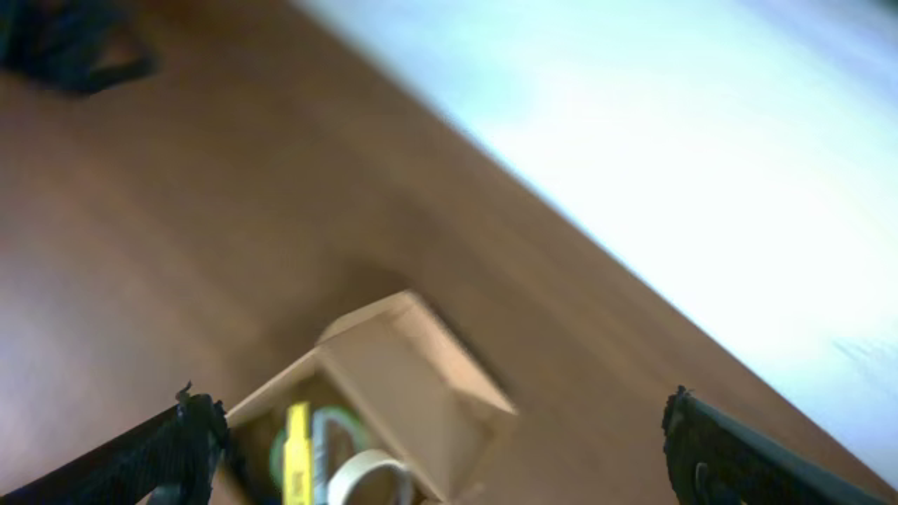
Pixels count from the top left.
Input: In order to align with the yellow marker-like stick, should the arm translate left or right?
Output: left
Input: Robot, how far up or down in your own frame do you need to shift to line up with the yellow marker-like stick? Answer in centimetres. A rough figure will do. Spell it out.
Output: down: twenty-eight centimetres
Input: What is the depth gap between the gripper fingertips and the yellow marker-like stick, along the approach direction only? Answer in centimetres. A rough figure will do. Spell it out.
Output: twenty-five centimetres
